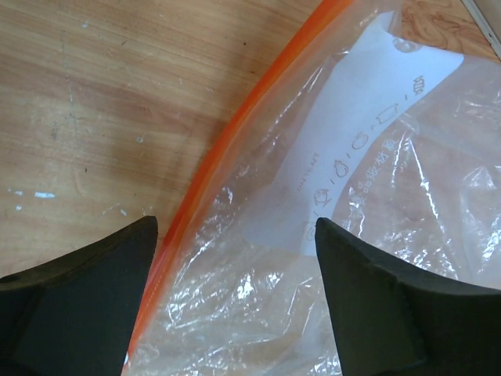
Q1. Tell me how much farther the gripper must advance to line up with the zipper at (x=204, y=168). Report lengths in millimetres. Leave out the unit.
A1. 36

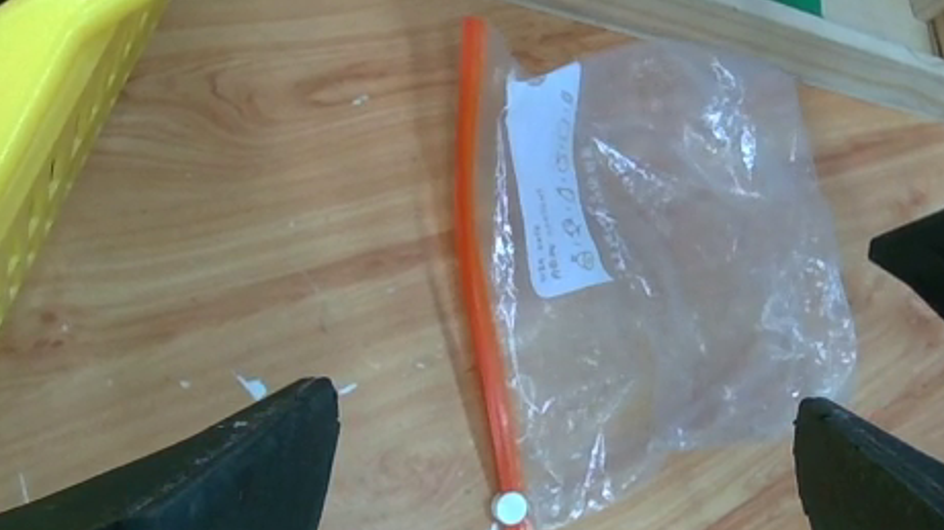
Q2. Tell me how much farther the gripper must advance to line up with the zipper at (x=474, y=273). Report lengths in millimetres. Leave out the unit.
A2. 190

